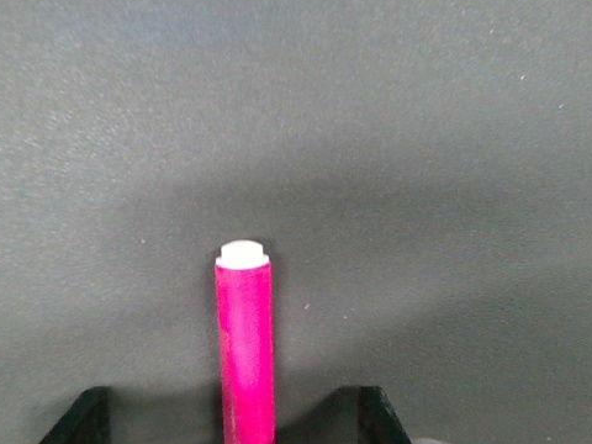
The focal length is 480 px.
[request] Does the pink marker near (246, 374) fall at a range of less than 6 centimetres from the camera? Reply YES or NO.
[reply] NO.
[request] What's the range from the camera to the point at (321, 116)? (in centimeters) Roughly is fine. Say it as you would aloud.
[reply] Fourteen centimetres.
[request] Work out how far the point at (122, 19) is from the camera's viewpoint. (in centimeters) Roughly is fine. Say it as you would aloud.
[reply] Thirteen centimetres.
